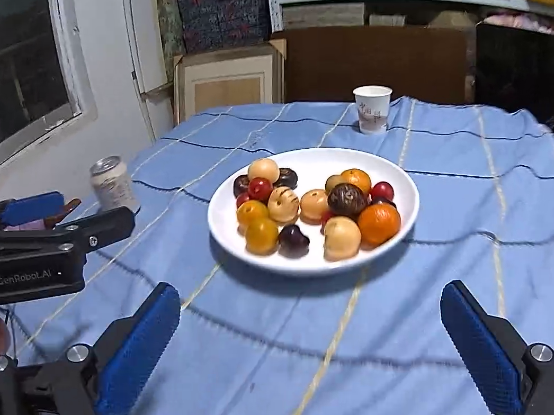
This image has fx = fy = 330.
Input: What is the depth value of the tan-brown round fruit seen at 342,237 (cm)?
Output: 32.1
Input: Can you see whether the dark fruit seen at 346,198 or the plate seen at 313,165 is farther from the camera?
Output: plate
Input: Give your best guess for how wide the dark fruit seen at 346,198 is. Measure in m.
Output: 0.038
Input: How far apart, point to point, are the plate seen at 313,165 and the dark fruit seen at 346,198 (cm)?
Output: 15.5
